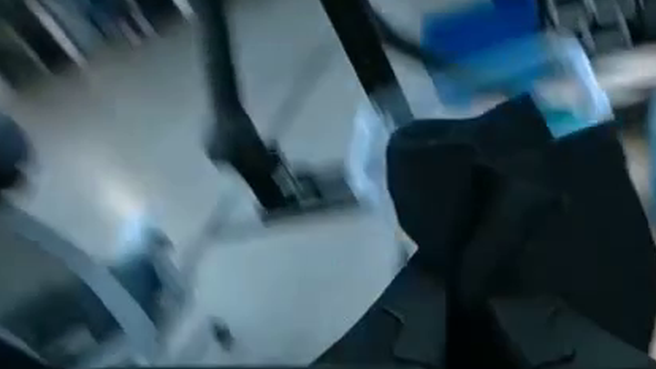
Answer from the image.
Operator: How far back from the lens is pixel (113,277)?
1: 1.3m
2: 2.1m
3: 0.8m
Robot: 1
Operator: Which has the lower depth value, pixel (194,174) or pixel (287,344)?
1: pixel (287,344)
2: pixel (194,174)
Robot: 1
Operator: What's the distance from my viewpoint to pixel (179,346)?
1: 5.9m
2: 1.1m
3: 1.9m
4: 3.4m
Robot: 3
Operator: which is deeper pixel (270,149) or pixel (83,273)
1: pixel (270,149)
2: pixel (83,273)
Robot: 2
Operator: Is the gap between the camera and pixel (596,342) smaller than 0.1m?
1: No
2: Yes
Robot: 2
